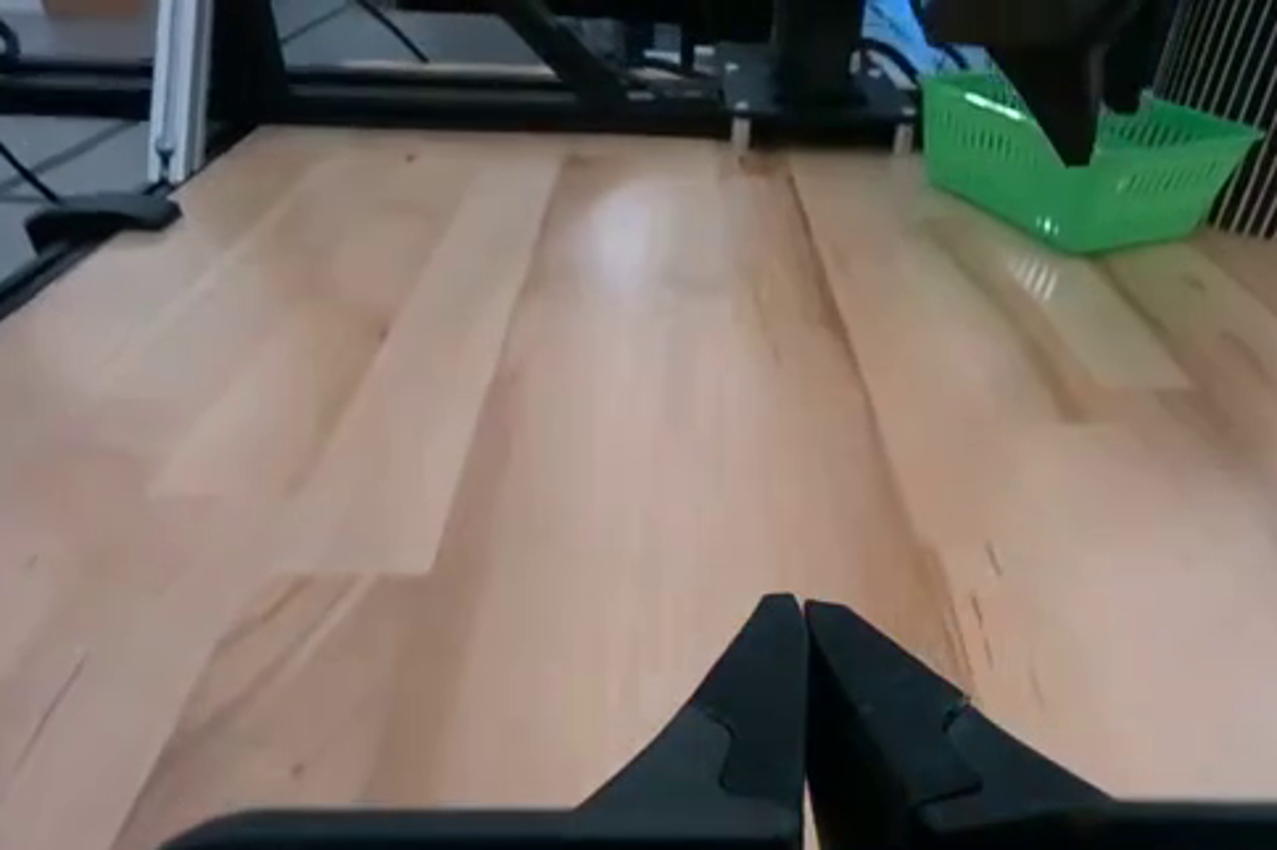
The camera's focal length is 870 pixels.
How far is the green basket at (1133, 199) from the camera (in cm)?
45.8
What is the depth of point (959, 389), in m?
0.33
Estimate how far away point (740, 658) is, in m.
0.09
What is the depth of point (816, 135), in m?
0.55
